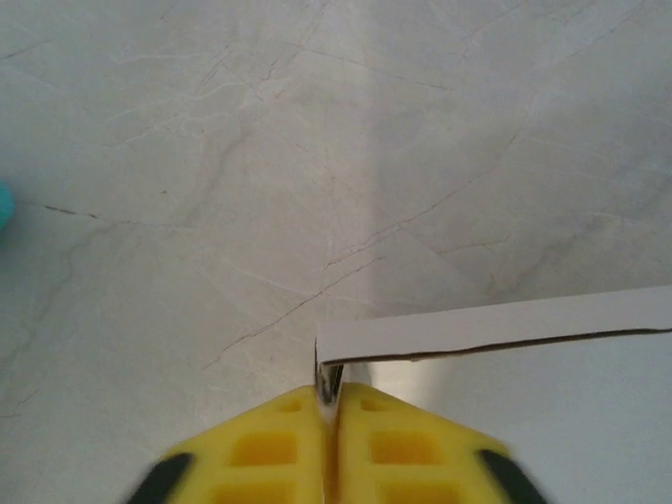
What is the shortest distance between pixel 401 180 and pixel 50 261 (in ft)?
0.408

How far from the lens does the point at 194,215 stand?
5.64 inches

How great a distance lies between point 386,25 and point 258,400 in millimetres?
146

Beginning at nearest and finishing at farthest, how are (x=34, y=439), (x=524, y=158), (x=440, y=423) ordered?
(x=440, y=423) → (x=34, y=439) → (x=524, y=158)

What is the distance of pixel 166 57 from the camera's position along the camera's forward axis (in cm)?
14.8

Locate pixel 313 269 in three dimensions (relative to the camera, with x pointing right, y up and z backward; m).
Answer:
(-0.006, -0.006, -0.145)

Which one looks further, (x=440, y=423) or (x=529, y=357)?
(x=529, y=357)

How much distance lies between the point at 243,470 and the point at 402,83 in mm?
142

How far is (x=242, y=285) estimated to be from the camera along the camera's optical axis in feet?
0.466

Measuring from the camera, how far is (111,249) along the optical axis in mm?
139

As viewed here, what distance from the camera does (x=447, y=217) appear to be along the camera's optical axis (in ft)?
0.496

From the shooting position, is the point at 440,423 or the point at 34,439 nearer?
the point at 440,423

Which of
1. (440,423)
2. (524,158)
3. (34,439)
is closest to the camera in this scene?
(440,423)

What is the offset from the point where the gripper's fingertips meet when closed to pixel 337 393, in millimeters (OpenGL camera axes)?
(1, 6, 8)

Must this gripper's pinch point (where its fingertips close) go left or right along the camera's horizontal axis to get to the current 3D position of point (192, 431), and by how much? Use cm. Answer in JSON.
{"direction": "left", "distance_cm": 4.6}

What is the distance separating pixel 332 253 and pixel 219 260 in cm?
3.9

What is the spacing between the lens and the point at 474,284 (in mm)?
149

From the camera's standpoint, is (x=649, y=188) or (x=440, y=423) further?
(x=649, y=188)

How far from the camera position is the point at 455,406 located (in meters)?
0.142

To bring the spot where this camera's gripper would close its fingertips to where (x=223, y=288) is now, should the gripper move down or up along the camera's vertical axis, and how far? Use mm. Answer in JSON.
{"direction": "up", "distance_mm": 23}

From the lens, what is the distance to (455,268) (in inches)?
5.88

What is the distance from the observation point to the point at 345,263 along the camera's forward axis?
14.6 cm

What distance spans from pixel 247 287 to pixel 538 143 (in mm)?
122

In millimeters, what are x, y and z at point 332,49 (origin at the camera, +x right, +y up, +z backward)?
(1, 77, -154)

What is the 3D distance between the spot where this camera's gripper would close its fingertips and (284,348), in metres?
0.051

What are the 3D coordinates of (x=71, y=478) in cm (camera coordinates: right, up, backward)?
(-8.3, -7.2, -13.1)

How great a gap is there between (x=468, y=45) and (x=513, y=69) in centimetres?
2.0
